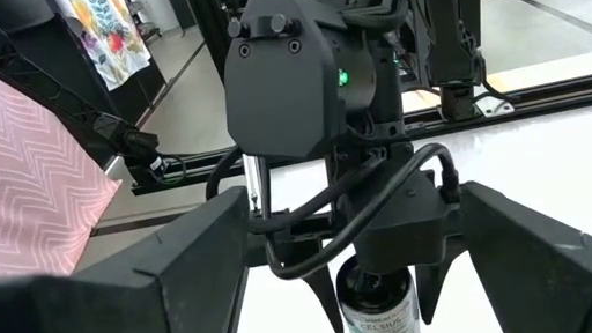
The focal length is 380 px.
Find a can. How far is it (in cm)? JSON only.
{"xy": [376, 297], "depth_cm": 24.9}
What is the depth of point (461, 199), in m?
0.112
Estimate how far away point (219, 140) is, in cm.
271.9
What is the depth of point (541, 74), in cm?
75.2
